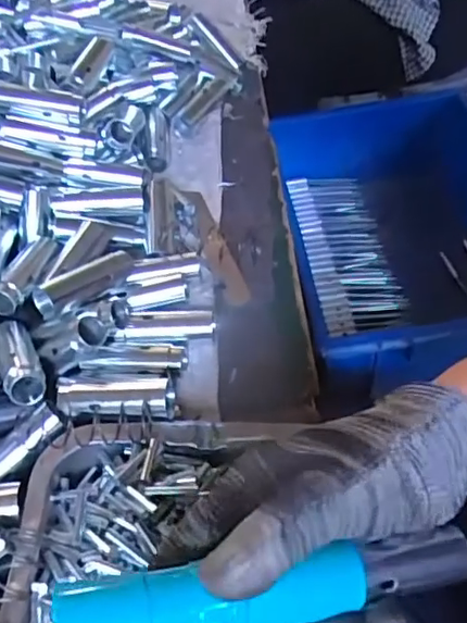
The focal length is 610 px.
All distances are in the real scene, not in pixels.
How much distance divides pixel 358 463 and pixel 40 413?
0.698ft

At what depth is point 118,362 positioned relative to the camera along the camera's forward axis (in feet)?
1.335

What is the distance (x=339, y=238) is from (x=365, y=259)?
53mm

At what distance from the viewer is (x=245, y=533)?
217 millimetres

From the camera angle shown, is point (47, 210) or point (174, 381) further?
point (47, 210)

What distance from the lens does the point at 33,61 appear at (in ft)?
1.618

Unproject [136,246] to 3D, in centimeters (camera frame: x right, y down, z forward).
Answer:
(-7.7, -5.2, 48.2)

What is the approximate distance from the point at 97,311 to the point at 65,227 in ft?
0.297

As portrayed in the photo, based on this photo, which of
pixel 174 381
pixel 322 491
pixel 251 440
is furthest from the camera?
pixel 174 381

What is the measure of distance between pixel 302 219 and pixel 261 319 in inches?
20.38

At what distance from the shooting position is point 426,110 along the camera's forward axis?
0.853 m

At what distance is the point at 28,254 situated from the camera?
1.459 feet

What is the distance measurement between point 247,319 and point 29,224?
0.183m

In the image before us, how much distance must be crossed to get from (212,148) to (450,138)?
1.470ft

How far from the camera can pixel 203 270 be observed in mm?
462

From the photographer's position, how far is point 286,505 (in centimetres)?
22.2

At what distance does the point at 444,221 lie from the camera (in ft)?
2.844

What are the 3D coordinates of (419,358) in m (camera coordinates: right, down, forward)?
(0.198, 0.049, 0.653)

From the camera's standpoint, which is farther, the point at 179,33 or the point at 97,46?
the point at 179,33

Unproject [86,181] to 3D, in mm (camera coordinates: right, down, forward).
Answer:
(-120, -106, 489)

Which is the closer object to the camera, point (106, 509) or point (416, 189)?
point (106, 509)

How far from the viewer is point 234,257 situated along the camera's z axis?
0.466m

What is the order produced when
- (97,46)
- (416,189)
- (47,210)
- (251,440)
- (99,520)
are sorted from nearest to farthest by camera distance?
(99,520) → (251,440) → (47,210) → (97,46) → (416,189)
